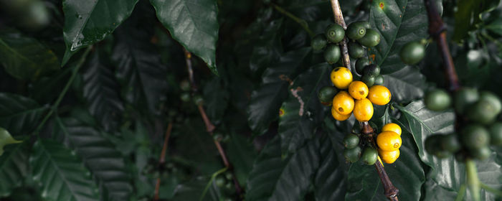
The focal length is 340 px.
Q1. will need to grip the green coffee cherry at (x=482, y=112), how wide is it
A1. About 0.5 inches

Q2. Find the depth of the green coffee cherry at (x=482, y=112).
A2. About 5.8 inches

